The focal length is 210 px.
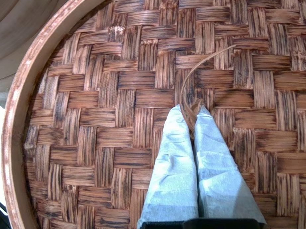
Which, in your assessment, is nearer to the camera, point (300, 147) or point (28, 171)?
point (300, 147)

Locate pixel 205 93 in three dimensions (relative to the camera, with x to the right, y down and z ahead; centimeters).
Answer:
(3.4, -1.4, 13.7)

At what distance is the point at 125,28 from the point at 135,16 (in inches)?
0.46

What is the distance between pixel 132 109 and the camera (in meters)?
0.147

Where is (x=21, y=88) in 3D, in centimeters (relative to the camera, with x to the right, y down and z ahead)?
(-9.5, -1.9, 16.0)

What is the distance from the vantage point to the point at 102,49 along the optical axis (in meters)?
0.163

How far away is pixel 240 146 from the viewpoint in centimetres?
12.5

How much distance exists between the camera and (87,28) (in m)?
0.170

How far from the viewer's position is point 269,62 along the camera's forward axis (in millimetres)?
131

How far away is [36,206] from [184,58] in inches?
5.80

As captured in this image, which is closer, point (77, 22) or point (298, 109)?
point (298, 109)

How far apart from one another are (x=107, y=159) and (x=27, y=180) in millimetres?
67

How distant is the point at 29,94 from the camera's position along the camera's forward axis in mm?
165

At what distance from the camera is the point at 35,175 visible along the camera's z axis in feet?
0.525

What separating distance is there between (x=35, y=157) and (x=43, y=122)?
26 millimetres

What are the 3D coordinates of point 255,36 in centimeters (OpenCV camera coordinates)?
(6.8, -5.2, 13.7)

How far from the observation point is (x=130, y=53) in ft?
0.512

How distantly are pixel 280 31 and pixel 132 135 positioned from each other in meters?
0.121

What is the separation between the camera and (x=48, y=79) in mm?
170

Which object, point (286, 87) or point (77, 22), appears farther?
point (77, 22)

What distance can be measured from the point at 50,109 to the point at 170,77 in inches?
3.67
